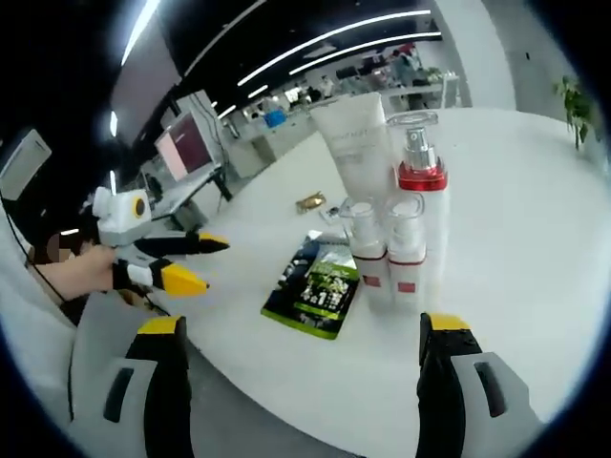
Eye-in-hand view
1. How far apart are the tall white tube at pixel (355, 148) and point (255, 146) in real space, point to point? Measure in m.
Roughly 3.622 meters.
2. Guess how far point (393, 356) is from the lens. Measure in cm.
It's 14.4 centimeters away.
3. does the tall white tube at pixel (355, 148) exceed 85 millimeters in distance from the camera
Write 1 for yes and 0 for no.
1
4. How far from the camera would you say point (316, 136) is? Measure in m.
Looks like 1.007 meters.
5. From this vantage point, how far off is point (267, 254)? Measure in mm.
Somewhere near 351 millimeters.
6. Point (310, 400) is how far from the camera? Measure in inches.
Maybe 5.5 inches.
